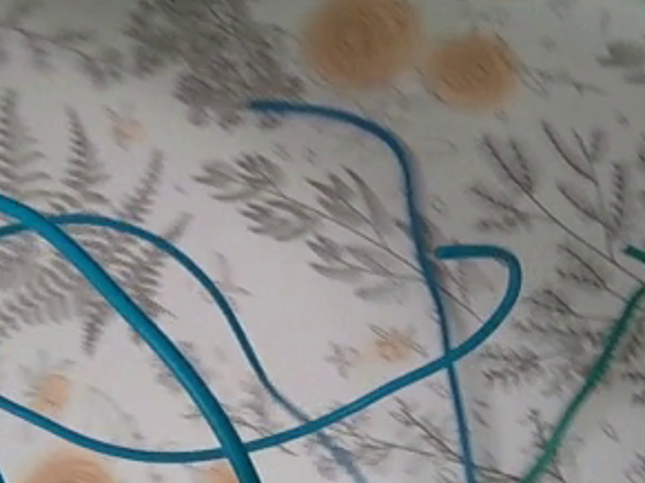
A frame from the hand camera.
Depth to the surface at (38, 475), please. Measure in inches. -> 11.6in
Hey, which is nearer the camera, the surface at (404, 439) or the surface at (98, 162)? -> The surface at (404, 439)
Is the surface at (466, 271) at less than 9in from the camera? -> No
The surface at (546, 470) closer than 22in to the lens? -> Yes
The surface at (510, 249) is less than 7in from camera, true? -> No
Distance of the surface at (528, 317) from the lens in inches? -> 10.9in
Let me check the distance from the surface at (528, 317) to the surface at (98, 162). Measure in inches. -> 6.4in
